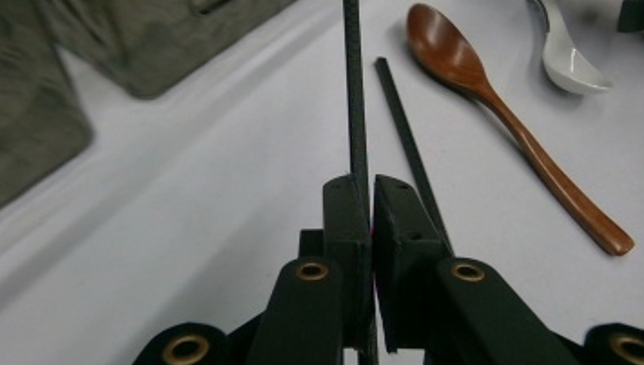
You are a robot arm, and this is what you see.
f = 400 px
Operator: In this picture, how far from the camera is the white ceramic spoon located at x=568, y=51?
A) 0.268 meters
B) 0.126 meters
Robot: A)
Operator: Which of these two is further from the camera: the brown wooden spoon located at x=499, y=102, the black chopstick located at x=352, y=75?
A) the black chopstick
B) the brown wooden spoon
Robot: B)
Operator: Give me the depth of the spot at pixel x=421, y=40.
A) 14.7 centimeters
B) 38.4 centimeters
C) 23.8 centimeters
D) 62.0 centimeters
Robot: C)
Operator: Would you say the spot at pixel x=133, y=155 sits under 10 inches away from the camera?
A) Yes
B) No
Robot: A)
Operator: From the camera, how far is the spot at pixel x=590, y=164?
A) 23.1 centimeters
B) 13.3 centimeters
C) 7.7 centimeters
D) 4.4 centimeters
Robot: A)
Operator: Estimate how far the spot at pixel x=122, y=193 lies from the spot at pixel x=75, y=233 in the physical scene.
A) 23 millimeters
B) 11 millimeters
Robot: A)
